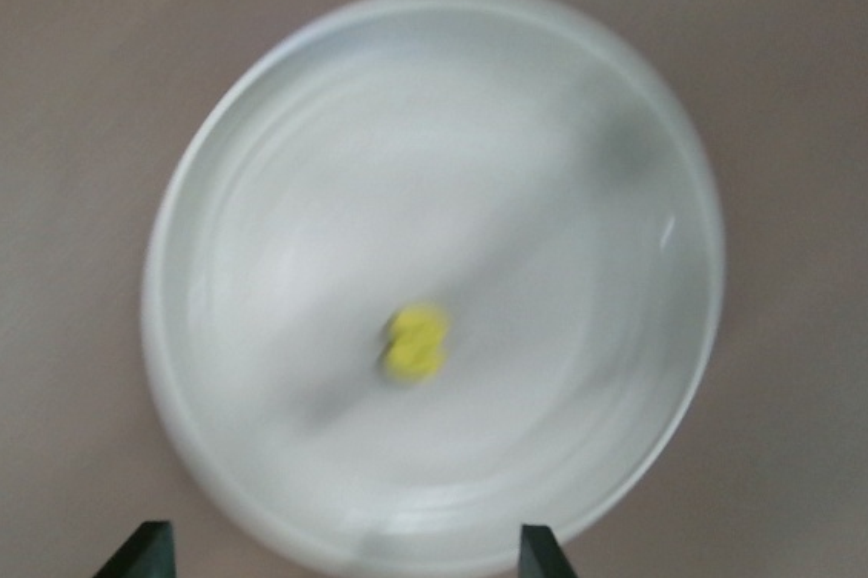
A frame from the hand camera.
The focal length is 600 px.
- Range to the beige plate?
- Around 20.4 centimetres.
- What's the beige plate's width?
- Around 19.8 centimetres.
